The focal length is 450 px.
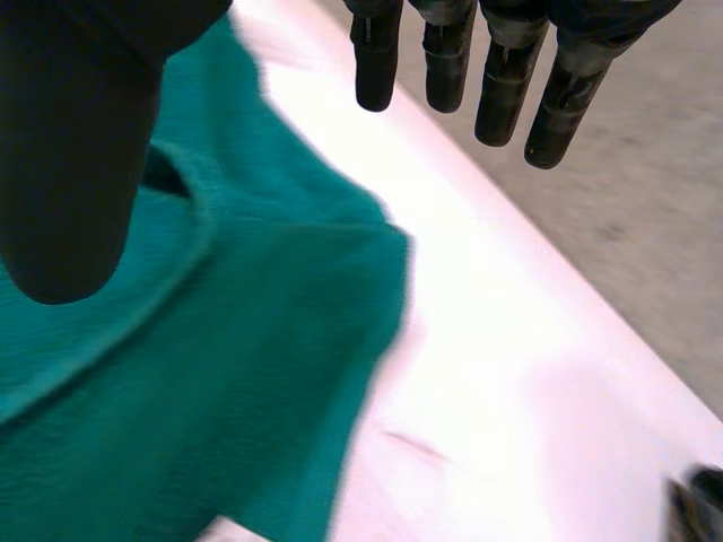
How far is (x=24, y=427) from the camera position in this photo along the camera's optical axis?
0.486ft

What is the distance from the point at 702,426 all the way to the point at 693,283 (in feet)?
0.580

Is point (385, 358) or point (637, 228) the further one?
point (637, 228)

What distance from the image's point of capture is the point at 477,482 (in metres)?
0.250

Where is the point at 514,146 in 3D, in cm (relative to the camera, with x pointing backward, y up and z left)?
(-67.7, 18.5, -23.9)

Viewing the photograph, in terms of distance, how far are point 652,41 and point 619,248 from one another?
26.6 cm

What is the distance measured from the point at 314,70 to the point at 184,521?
20.44 inches

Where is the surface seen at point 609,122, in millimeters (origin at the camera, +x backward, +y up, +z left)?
(-596, 196, -340)

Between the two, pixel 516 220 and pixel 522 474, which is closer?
pixel 522 474

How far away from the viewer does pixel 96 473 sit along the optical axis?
151mm

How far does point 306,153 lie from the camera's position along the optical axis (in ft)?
1.104

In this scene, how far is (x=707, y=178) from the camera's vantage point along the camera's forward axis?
54.4 cm

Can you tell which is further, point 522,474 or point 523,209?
point 523,209

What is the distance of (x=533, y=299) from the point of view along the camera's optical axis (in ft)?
1.536

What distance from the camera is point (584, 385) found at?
1.323 feet

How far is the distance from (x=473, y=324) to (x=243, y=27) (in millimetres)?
417

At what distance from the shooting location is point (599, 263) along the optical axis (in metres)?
0.633

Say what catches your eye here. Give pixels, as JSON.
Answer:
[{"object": "towel", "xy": [226, 374]}]
